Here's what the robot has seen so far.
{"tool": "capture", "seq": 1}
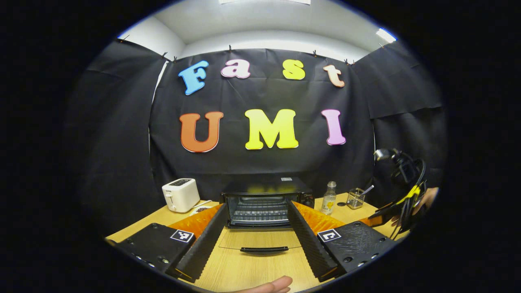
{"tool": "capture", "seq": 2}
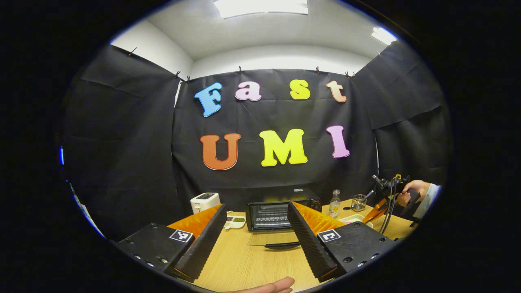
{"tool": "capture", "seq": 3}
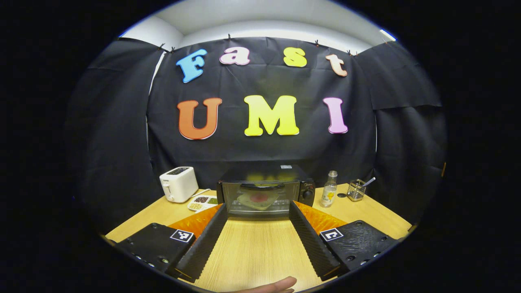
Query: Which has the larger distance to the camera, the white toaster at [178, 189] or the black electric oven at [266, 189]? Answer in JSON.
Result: {"answer": "white toaster"}
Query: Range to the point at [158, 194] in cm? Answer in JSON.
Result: {"answer_cm": 67.5}
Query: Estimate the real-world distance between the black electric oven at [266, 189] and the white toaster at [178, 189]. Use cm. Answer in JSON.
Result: {"answer_cm": 39.9}
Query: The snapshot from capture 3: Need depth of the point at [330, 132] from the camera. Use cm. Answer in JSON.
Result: {"answer_cm": 75.1}
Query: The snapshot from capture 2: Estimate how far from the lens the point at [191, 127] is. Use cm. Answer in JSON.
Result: {"answer_cm": 92.6}
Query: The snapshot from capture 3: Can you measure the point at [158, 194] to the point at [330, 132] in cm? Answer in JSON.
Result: {"answer_cm": 130.4}
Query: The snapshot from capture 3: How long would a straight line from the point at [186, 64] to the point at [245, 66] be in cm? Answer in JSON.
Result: {"answer_cm": 48.7}
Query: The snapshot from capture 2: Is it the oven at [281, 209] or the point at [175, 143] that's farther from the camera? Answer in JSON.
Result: {"answer": "point at [175, 143]"}
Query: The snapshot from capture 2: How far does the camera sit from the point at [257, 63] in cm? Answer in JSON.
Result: {"answer_cm": 127.2}
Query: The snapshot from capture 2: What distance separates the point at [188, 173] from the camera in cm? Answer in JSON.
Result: {"answer_cm": 85.4}
